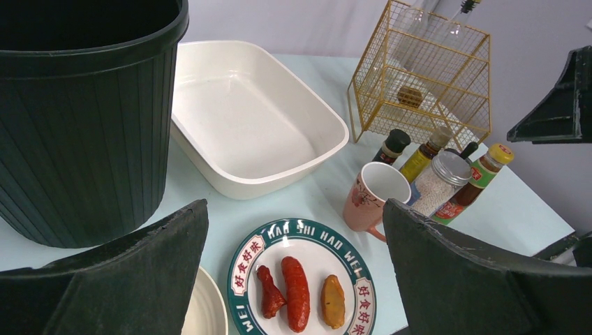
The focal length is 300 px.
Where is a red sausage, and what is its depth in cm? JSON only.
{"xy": [294, 277], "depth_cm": 38.3}
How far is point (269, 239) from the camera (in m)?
0.43
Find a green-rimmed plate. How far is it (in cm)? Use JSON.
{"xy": [297, 237], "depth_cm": 44.6}
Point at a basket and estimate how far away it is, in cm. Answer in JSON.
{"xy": [463, 66], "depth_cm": 74.3}
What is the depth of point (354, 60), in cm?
94.6
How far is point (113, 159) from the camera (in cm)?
27.3
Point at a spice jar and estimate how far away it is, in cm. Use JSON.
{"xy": [445, 177], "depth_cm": 43.9}
